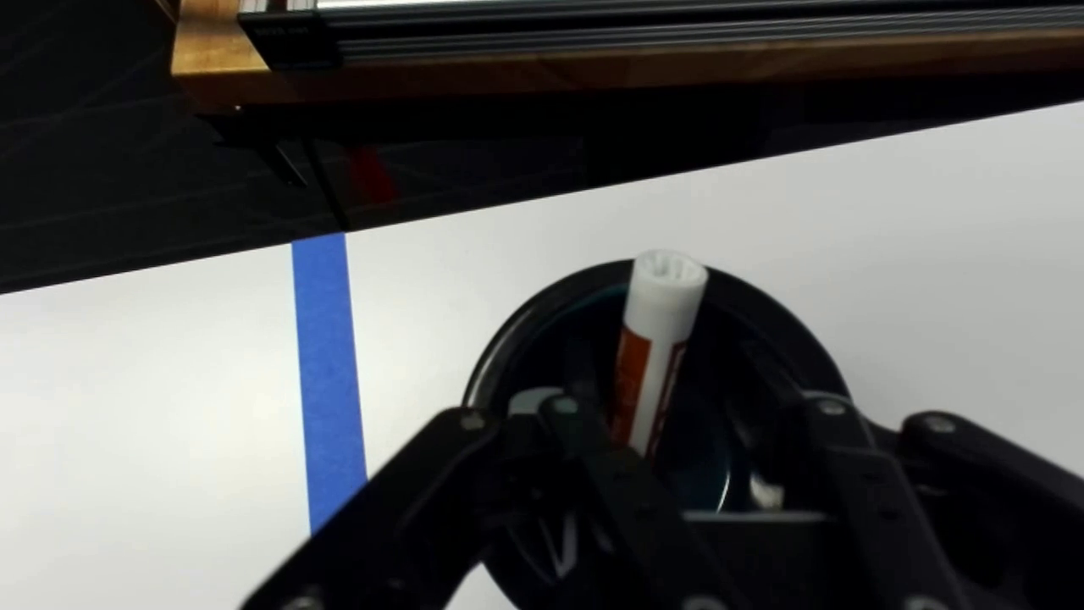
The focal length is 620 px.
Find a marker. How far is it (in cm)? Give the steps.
Location: (652, 356)
Edges: (620, 341), (681, 360)
Span in the image = sqrt((681 - 620)^2 + (360 - 341)^2) = 64 px
Physical span ≈ 1.7 cm
Depth = focal length * physical span / span in the image = 620 * 1.7 / 64 = 16.5 cm
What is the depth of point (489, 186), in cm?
109.7
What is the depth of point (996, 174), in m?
0.277
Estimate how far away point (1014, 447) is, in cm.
11.3
